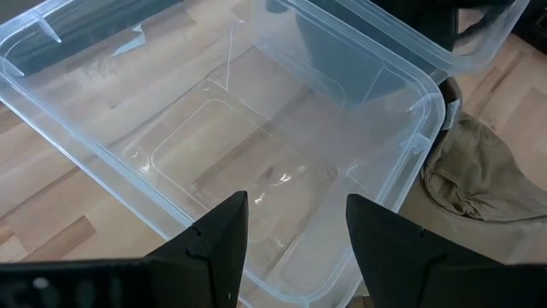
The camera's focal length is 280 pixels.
Question: Which is farther away in this picture, the spot at (147, 135) or the spot at (310, 67)?
[1] the spot at (147, 135) [2] the spot at (310, 67)
Answer: 2

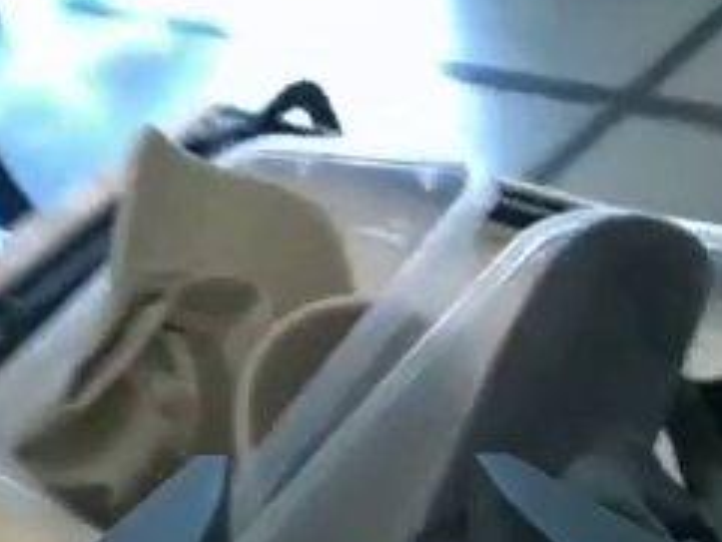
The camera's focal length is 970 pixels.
Question: Which is farther away in this picture, the spot at (534, 339) or the spot at (184, 501)?
[1] the spot at (184, 501) [2] the spot at (534, 339)
Answer: 2

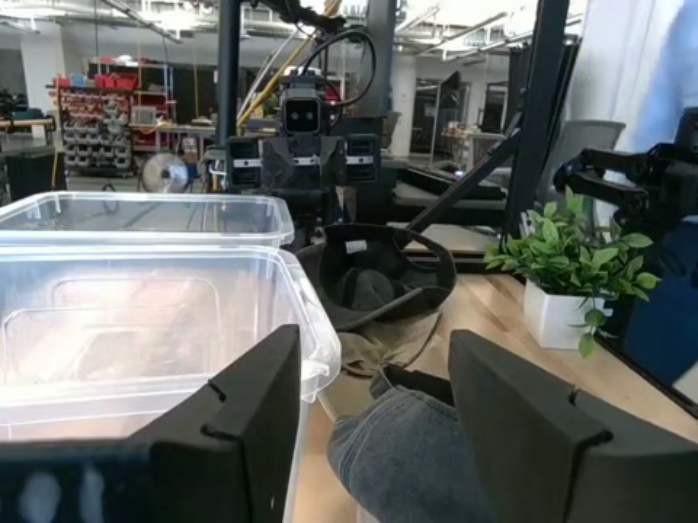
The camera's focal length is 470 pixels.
Question: Which is farther away in this picture, the spot at (96, 208) or the spot at (218, 424)?
[1] the spot at (218, 424) [2] the spot at (96, 208)
Answer: 2

